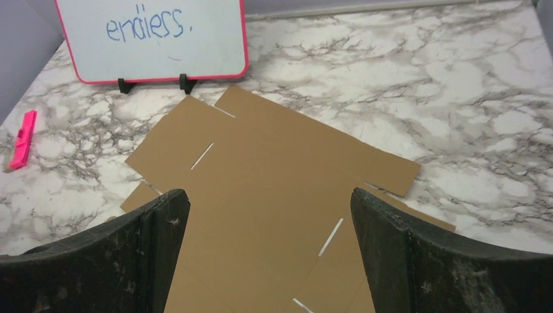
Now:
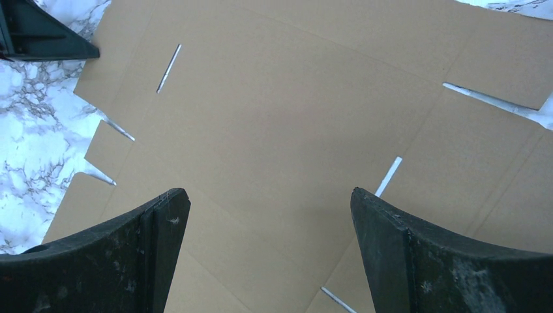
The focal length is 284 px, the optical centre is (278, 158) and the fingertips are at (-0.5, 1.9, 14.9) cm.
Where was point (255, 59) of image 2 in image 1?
[261, 157]
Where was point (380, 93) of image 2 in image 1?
[331, 182]
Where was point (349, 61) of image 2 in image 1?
[315, 164]
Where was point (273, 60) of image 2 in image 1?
[272, 159]
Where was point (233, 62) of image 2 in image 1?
[247, 157]
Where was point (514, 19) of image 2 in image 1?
[394, 157]
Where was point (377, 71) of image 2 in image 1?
[330, 170]
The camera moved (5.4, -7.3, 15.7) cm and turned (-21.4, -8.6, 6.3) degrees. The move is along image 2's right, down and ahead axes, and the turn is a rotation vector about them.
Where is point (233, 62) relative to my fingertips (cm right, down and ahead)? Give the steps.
Same point in image 1: (247, 157)
Lens distortion: small
Corrected for the turn = (247, 157) rotated by (21.4, 8.6, -6.3) degrees = (283, 47)
Parallax in x = 283 − 233 = 50 px
Pixels from centre = 283 − 278 = 5 px
Depth = (focal length × move right − pixels from centre × move ahead) / parallax = (284 × 5.4 − 5 × 15.7) / 50 = (1533.6 − 78.5) / 50 = 1455.1 / 50 = 29.1 cm
Right of the camera = (x − centre x) × depth / focal length = (233 − 278) × 29.1 / 284 = -4.6 cm
Down from the camera = (y − centre y) × depth / focal length = (62 − 158) × 29.1 / 284 = -9.8 cm
Offset = (right, down, depth) − fingertips = (-4.6, -9.8, 29.1) − (-0.5, 1.9, 14.9) = (-4.1, -11.7, 14.2) cm
Between the fingers? no
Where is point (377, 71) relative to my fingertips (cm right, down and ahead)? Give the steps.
Same point in image 1: (330, 170)
Lens distortion: small, but the parallax is too slight for a reliable depth
Estimated depth ≈ 22.6 cm
Right of the camera = (x − centre x) × depth / focal length = (377 − 278) × 22.6 / 284 = 7.9 cm
Down from the camera = (y − centre y) × depth / focal length = (71 − 158) × 22.6 / 284 = -6.9 cm
Offset = (right, down, depth) − fingertips = (7.9, -6.9, 22.6) − (-0.5, 1.9, 14.9) = (8.4, -8.8, 7.7) cm
Between the fingers? no
